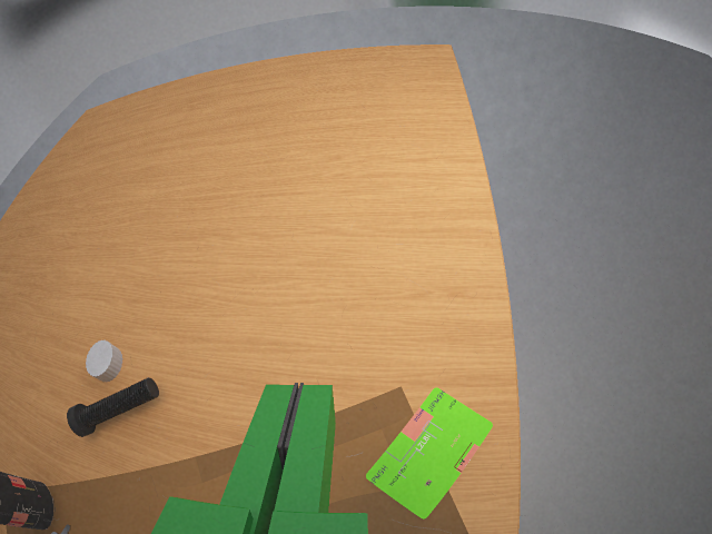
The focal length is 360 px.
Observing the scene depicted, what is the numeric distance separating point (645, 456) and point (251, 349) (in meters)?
1.303

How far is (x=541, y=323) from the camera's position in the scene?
1.166 meters

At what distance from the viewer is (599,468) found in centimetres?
84.4

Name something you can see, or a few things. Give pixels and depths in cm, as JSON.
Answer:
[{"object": "card", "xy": [429, 453], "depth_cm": 23.1}, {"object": "bolt", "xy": [110, 406], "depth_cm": 25.4}, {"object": "cap", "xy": [104, 361], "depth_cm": 28.8}]

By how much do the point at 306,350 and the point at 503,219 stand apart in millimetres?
1363

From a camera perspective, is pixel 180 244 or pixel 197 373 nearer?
pixel 197 373

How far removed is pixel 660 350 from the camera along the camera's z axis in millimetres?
1006

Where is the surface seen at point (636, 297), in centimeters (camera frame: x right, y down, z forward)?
(112.3, 12.2, 114.5)

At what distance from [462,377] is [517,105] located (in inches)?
86.86

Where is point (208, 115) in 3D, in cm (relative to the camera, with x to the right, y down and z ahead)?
(-25.5, -26.3, 55.5)

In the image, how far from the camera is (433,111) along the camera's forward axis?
464 millimetres

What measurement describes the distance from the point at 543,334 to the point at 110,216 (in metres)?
1.270

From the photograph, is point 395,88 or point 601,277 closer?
point 395,88

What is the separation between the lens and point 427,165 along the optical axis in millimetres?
400

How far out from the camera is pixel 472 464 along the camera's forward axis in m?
0.222

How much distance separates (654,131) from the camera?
5.620ft

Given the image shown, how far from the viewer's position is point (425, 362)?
27.3cm

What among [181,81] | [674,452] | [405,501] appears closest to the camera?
[405,501]
